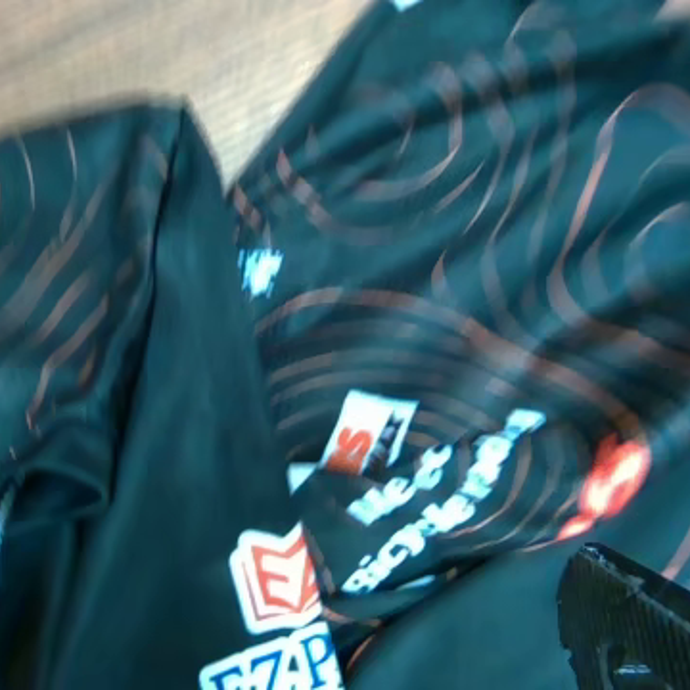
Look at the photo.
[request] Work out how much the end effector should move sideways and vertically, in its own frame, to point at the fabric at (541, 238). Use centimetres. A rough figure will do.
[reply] Shift 8 cm right and 2 cm up.
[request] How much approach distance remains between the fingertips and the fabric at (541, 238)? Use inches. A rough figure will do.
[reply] Estimated 4 in.
